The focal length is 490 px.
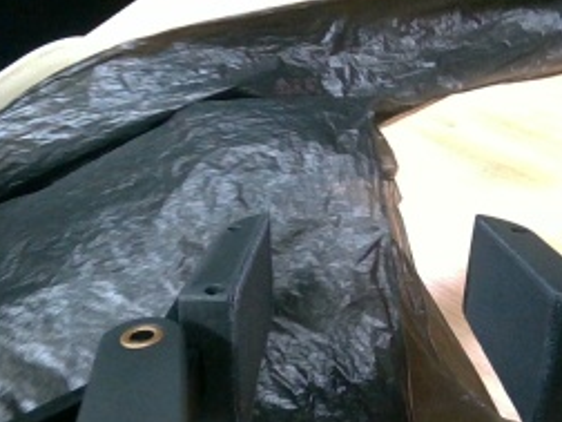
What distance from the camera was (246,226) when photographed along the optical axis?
0.097 m

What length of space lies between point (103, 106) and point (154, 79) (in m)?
0.020

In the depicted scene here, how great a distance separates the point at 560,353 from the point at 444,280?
7.30 inches

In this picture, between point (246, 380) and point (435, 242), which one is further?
point (435, 242)

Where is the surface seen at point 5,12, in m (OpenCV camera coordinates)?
(-0.403, -0.292, 0.761)

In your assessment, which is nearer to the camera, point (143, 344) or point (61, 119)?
point (143, 344)

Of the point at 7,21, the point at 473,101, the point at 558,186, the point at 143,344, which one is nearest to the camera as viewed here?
the point at 143,344

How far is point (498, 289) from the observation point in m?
0.087

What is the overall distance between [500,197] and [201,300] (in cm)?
24.1

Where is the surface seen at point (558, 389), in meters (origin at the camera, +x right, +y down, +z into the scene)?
(0.043, 0.028, 0.071)

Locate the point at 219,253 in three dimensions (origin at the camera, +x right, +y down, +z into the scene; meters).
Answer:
(-0.011, 0.008, 0.086)

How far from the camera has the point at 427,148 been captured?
307mm

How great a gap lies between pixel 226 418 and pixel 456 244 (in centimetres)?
21.3

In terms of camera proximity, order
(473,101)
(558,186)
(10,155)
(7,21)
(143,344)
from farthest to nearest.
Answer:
(7,21) → (473,101) → (558,186) → (10,155) → (143,344)

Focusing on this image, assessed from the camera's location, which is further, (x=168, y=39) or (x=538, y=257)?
(x=168, y=39)

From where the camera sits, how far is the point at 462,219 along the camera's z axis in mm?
267

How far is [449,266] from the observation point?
0.830ft

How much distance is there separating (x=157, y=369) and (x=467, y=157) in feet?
0.890

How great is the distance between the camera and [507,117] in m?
0.303

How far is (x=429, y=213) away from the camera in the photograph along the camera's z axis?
27.7cm

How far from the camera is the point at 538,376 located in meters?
0.073

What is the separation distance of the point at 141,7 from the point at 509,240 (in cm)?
55.0

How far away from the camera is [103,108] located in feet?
0.575
